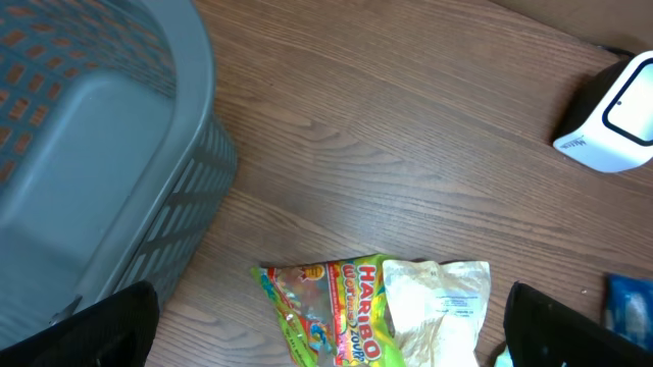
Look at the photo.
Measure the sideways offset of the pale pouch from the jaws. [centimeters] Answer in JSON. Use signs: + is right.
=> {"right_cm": 12.8}
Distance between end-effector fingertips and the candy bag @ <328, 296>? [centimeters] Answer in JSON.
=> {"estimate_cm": 31.4}
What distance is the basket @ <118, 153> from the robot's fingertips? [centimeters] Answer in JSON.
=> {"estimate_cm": 43.2}
